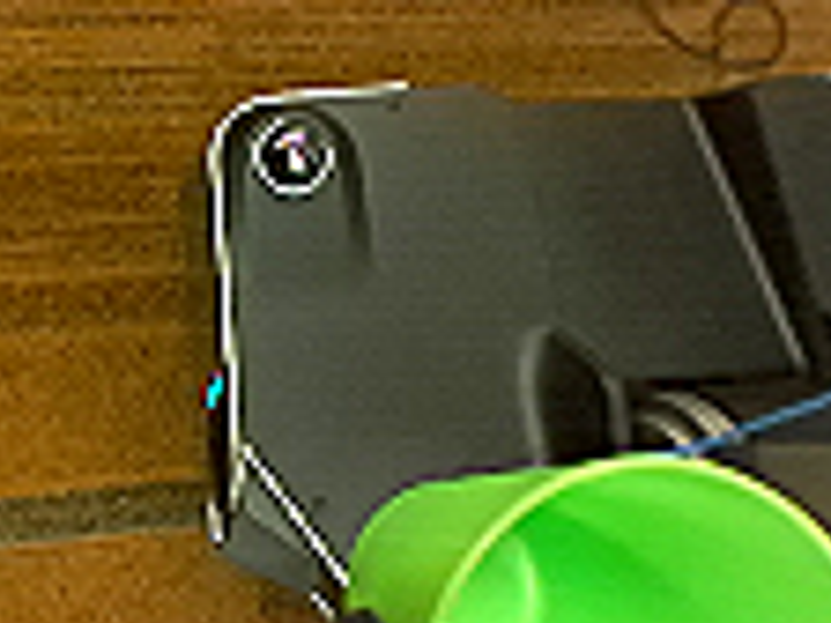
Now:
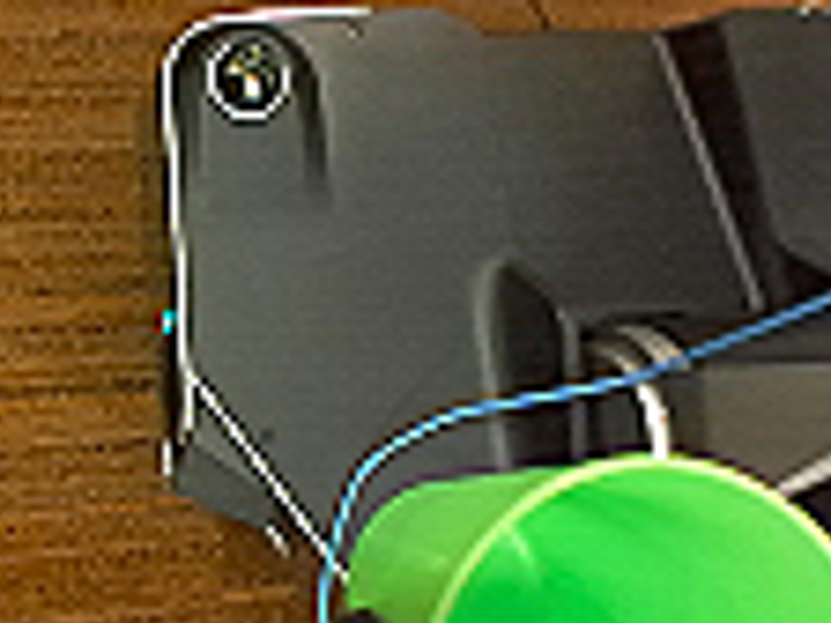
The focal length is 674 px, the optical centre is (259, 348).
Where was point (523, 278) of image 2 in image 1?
[564, 344]
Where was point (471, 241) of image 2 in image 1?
[513, 310]
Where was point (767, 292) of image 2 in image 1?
[813, 357]
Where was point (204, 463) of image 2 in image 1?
[251, 529]
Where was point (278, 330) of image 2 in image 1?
[325, 401]
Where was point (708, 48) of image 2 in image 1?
[739, 115]
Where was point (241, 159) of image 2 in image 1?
[285, 232]
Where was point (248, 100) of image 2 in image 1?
[293, 174]
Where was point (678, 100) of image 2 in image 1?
[709, 161]
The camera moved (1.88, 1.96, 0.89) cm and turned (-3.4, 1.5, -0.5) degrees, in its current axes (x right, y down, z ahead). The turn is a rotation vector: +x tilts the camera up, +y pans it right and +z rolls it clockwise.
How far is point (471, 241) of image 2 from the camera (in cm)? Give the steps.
Same point in image 1: (513, 310)
Lens distortion: small
Corrected for the turn = (513, 310) rotated by (3.4, -1.5, 0.5) degrees = (495, 272)
Shift in y = 272 - 241 = 31 px
Pixels from centre = 272 - 348 = -76 px
Depth = (focal length * move down - pixels from centre * move ahead) / shift = (674 * 1.96 - (-76) * 0.89) / 31 = (1321.04 - (-67.64)) / 31 = 1388.68 / 31 = 44.8 cm
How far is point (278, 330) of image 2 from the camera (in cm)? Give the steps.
Same point in image 1: (325, 401)
Lens distortion: small
Corrected for the turn = (325, 401) rotated by (3.4, -1.5, 0.5) degrees = (307, 361)
Shift in y = 361 - 330 = 31 px
Pixels from centre = 361 - 348 = 13 px
Depth = (focal length * move down - pixels from centre * move ahead) / shift = (674 * 1.96 - 13 * 0.89) / 31 = (1321.04 - 11.57) / 31 = 1309.47 / 31 = 42.2 cm
